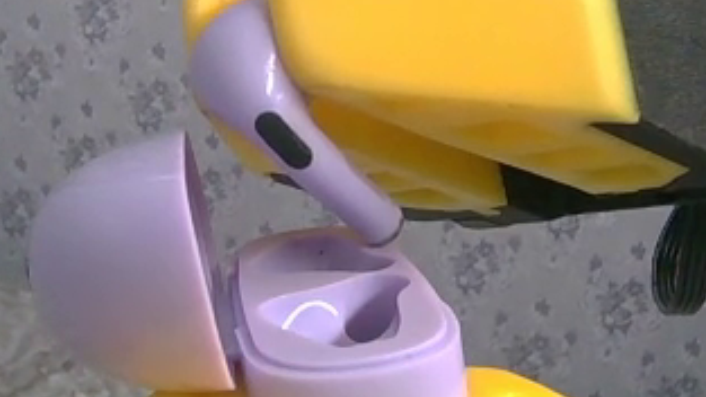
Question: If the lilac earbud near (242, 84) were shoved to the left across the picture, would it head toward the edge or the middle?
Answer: the edge

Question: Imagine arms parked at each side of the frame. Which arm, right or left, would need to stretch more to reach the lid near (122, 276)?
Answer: right

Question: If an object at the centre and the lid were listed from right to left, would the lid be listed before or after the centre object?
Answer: after

